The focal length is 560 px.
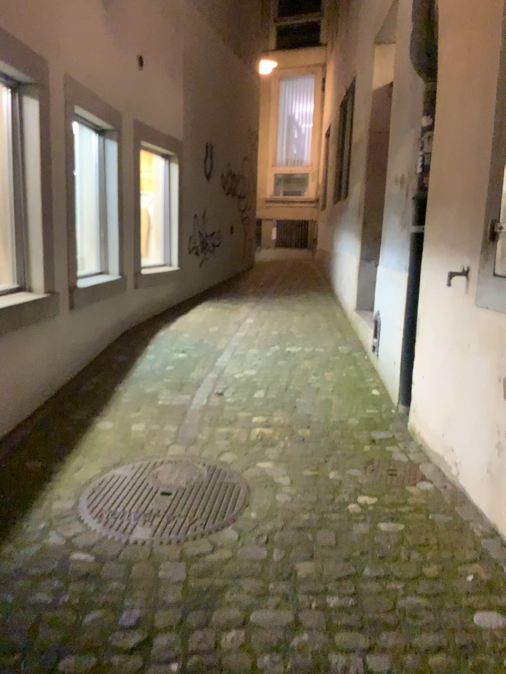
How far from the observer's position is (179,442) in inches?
114

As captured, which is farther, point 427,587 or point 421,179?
point 421,179

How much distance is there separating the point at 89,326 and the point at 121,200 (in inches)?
52.1

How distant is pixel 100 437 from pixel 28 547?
942mm

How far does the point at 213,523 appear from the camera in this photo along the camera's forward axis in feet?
7.10

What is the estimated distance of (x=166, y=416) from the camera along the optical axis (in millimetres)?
3232

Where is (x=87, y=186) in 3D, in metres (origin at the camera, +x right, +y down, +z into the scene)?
(-1.30, -1.13, 4.45)

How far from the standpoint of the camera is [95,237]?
452 cm

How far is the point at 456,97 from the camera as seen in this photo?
7.98 feet

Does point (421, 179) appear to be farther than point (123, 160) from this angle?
No

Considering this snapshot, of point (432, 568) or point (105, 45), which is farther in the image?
point (105, 45)

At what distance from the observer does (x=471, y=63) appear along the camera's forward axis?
2312 mm

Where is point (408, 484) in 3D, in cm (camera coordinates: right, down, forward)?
(69, 69, 250)

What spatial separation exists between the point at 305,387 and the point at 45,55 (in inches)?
98.4

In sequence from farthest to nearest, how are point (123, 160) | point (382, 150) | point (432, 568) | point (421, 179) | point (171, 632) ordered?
1. point (123, 160)
2. point (382, 150)
3. point (421, 179)
4. point (432, 568)
5. point (171, 632)

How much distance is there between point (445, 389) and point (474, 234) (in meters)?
0.72

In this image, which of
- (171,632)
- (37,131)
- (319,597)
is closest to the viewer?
(171,632)

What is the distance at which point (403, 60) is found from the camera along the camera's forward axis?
11.1 feet

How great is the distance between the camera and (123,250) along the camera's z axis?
489 cm

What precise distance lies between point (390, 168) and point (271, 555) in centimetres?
267

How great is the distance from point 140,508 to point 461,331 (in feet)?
5.06

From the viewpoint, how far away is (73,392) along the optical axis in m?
3.51

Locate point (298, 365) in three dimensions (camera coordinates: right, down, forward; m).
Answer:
(0.33, 0.27, 4.11)
